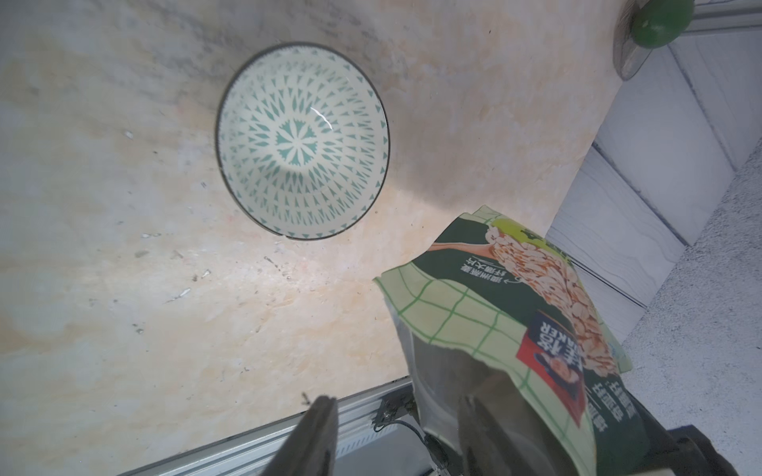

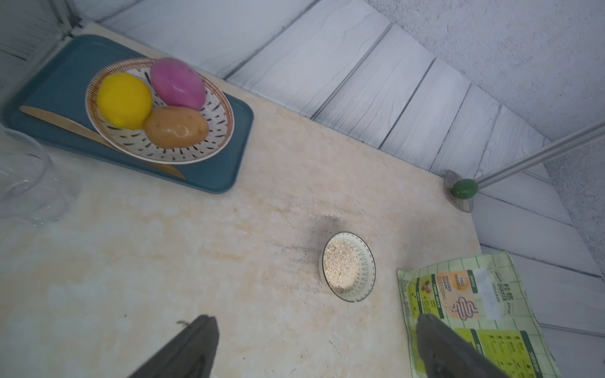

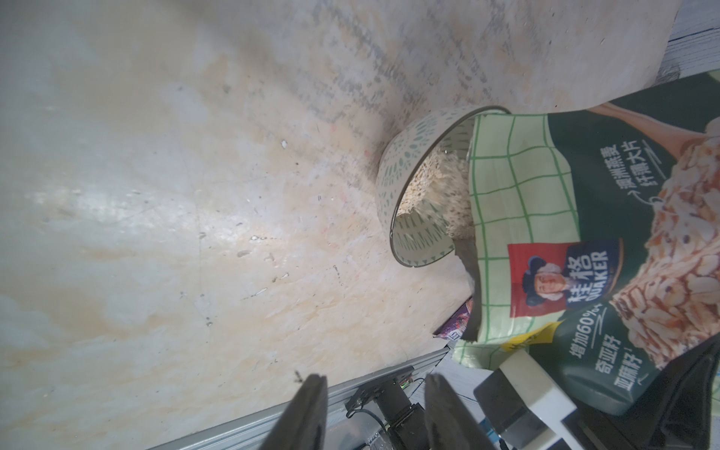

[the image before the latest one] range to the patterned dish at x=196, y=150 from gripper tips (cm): 34.7
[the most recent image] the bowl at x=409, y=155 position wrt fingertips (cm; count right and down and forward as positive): [+2.4, -6.2, +8.4]
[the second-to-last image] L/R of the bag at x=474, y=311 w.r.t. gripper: right
